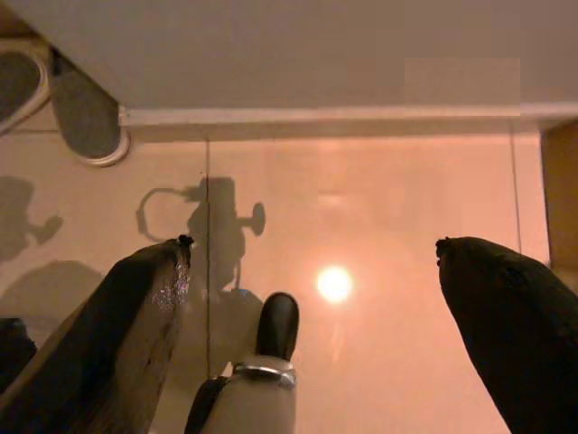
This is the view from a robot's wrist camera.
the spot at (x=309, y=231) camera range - 64 cm.
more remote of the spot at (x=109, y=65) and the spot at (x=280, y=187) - The spot at (x=280, y=187).
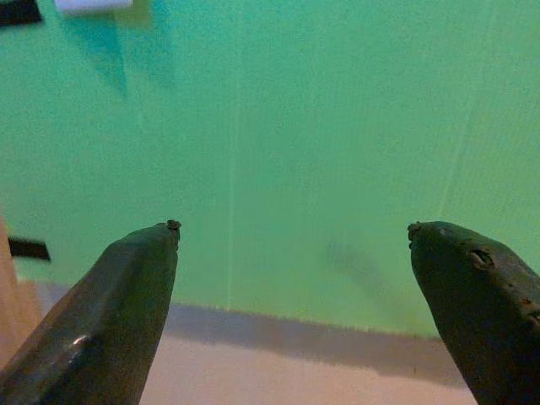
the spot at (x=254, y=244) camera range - 22 cm.
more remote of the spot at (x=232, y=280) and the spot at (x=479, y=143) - The spot at (x=232, y=280).
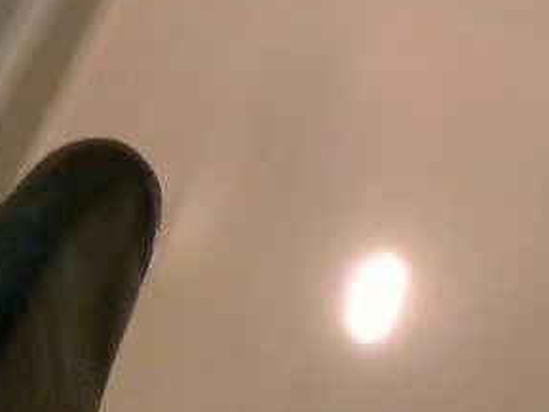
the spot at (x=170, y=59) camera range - 75 cm.
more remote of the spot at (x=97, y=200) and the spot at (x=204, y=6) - The spot at (x=204, y=6).
